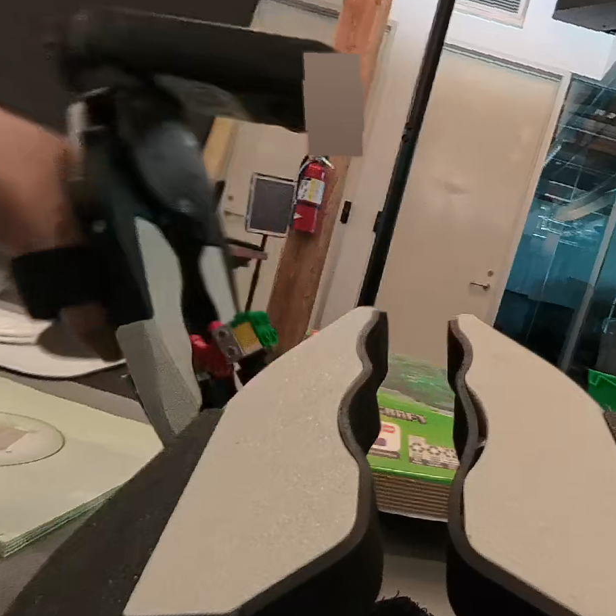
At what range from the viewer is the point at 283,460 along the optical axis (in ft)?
0.277

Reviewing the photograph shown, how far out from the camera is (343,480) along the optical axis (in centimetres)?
7.9

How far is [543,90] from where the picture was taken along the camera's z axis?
3604 mm

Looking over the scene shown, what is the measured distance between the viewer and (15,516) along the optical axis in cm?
29.5

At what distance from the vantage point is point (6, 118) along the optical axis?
249 millimetres

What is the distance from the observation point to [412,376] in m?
0.479

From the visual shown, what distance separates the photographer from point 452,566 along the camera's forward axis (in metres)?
0.068

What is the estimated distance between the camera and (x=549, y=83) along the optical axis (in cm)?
359.0
